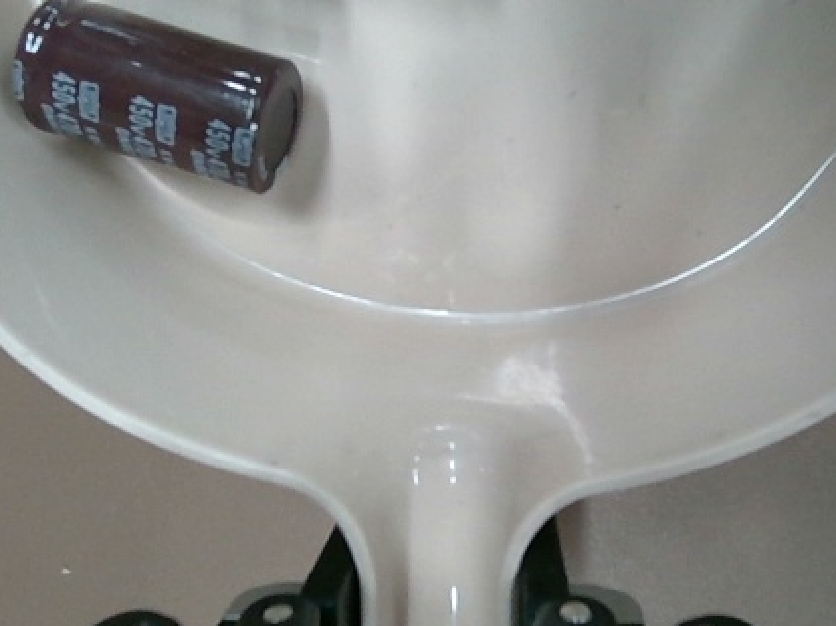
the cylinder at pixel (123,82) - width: 2.9 cm
